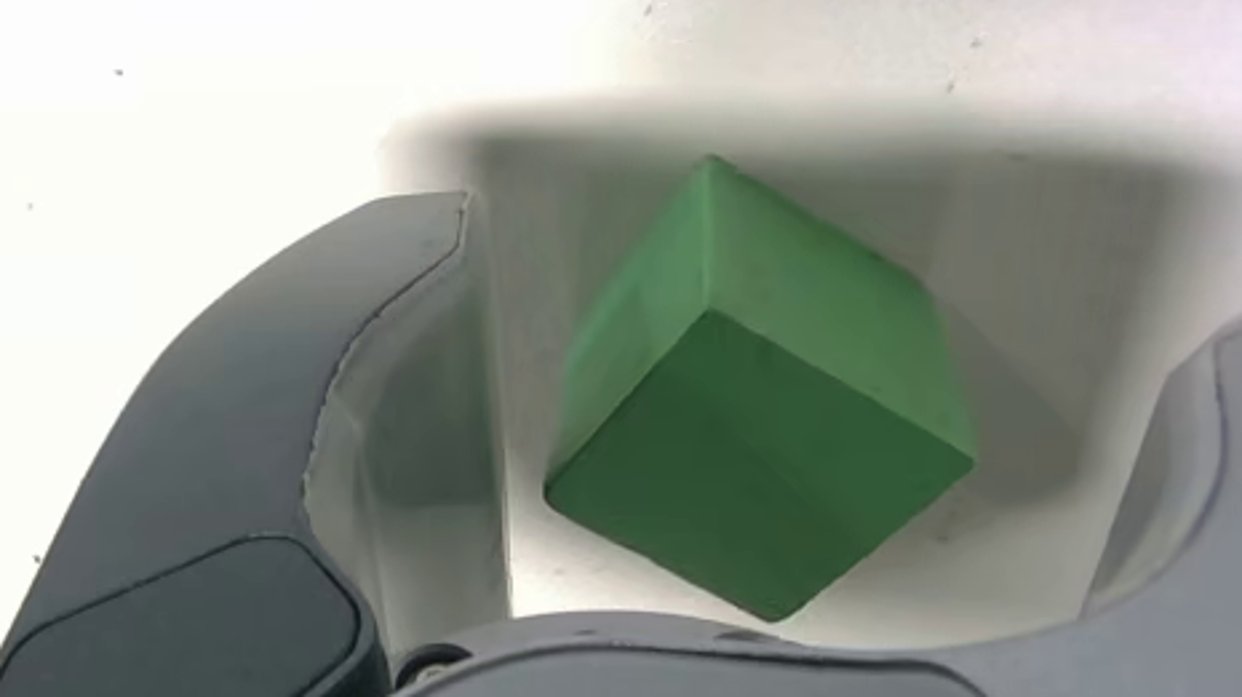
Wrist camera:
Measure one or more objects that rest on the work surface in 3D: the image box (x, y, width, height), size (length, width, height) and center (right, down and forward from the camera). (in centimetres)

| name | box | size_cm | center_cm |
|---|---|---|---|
| green cube | [545, 158, 430, 462] | [4.1, 3.9, 4.0] | [1.7, 0.3, 15.2] |

